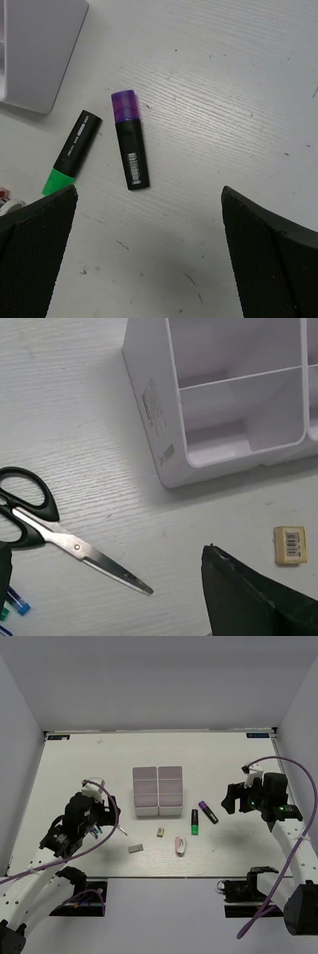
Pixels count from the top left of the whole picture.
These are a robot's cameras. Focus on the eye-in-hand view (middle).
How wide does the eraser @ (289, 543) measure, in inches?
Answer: 1.0 inches
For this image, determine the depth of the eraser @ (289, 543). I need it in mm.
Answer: 311 millimeters
